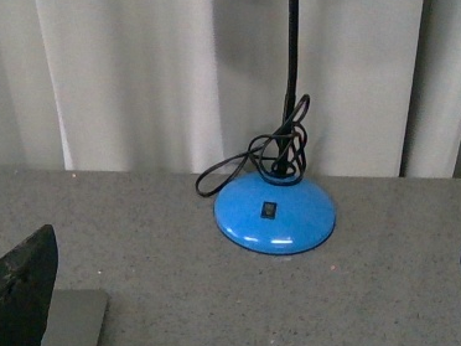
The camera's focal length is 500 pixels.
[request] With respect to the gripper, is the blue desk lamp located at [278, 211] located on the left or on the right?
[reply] right
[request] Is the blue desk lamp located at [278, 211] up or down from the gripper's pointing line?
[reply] down
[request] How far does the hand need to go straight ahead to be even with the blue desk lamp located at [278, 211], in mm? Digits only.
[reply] 339
